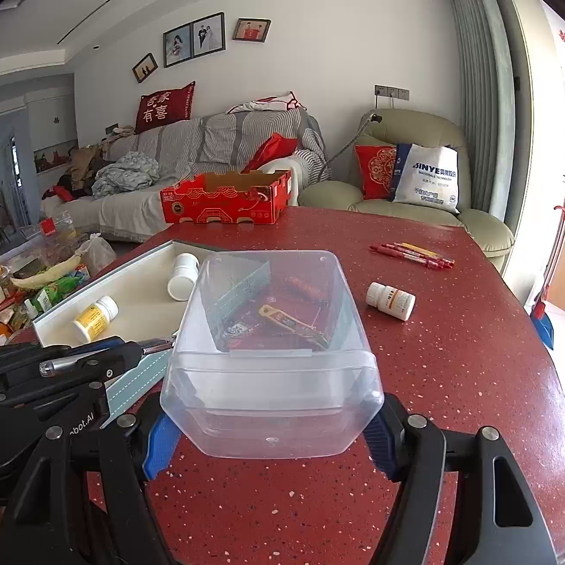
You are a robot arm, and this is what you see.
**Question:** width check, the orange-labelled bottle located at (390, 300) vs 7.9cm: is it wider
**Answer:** No

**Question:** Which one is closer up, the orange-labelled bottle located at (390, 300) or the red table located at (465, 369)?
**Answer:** The red table

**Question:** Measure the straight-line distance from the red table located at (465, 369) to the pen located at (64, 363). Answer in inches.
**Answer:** 13.7in

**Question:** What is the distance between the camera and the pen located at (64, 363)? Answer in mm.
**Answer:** 121mm

